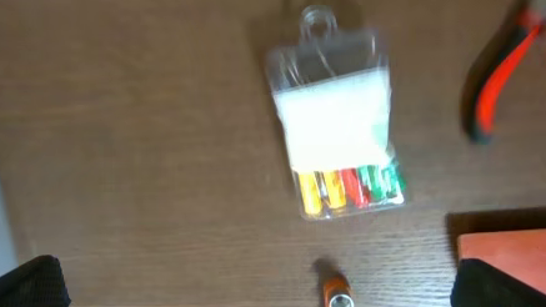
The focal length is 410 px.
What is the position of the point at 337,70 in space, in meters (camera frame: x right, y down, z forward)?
(0.037, -0.048, 0.232)

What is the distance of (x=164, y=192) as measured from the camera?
28.4 cm

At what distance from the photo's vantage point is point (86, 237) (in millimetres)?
294

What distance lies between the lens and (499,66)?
24.7 centimetres

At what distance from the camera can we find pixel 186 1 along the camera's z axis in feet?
0.842

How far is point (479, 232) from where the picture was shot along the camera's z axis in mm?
283

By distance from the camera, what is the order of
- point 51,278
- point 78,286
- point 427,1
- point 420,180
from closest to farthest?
point 51,278 → point 427,1 → point 420,180 → point 78,286

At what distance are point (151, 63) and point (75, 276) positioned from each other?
0.170m

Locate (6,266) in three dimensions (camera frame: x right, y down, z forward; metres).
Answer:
(-0.201, 0.086, 0.301)

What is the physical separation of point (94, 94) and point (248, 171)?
11.8cm

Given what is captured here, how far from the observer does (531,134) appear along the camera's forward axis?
0.877ft

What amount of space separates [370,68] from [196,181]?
13.8cm

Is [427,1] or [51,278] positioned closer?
[51,278]

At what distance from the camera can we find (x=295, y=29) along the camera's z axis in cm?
25.8

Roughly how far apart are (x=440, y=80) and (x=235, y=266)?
188mm

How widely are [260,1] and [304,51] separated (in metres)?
0.050

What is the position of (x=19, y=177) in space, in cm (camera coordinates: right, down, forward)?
(-18.4, 1.8, 28.6)

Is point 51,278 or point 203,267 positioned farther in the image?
point 203,267

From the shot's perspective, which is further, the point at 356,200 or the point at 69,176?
the point at 69,176

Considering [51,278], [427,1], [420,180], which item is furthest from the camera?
[420,180]

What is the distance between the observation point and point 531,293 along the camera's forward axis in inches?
3.00

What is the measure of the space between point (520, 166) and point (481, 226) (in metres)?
0.047

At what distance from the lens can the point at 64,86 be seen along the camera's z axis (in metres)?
0.271
